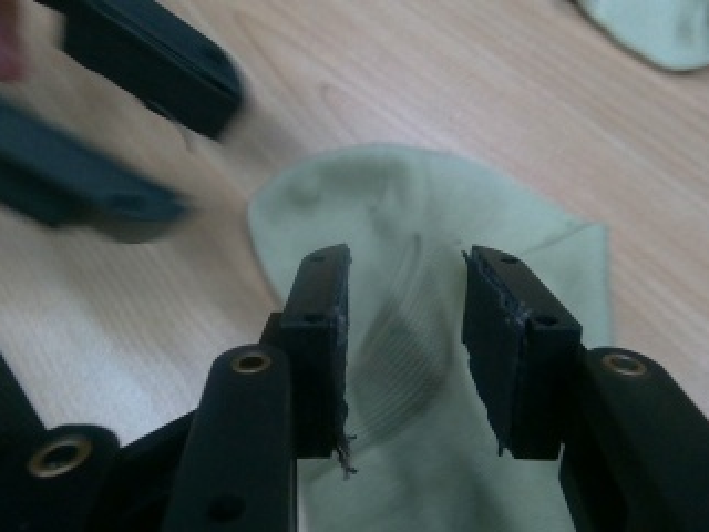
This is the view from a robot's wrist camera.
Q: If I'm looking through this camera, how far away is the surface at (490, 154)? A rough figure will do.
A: about 155 mm
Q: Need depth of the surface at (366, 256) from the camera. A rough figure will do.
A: about 126 mm
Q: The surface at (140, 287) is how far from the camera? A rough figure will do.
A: about 141 mm
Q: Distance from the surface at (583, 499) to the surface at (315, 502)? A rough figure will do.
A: about 53 mm
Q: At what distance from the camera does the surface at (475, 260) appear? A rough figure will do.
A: about 98 mm
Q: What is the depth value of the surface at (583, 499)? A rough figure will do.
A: about 65 mm
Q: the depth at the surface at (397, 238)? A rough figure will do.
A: about 125 mm
